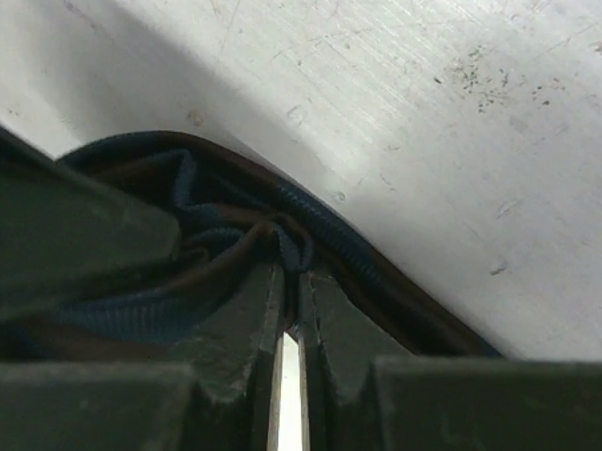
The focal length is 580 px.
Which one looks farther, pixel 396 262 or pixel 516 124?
pixel 396 262

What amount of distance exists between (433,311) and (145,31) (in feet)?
0.32

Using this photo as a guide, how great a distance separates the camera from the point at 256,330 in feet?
0.31

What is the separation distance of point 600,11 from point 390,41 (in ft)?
0.11

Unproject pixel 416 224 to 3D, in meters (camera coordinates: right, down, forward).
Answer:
(0.025, 0.000, 0.126)

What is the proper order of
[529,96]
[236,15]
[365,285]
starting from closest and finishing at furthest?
1. [529,96]
2. [236,15]
3. [365,285]

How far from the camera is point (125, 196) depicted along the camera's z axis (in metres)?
0.12

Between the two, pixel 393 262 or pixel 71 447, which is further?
pixel 393 262

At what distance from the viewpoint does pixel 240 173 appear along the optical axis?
14.5 cm

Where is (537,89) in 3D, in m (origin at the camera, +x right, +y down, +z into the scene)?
(0.039, -0.022, 0.094)

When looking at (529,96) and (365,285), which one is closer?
(529,96)

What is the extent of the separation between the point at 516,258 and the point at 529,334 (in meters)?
0.02

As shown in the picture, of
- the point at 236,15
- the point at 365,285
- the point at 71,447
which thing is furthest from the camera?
the point at 365,285

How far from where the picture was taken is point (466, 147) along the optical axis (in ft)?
0.35

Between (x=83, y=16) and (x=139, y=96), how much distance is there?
0.03 metres

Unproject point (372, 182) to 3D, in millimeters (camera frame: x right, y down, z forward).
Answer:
(16, -9, 126)

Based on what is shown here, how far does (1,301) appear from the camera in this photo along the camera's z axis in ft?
0.33

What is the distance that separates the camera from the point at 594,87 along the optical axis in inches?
3.47

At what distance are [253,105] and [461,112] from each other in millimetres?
50

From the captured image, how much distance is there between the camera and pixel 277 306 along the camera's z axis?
4.73 inches

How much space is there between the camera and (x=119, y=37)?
0.473 feet

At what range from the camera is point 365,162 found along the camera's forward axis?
0.12 meters
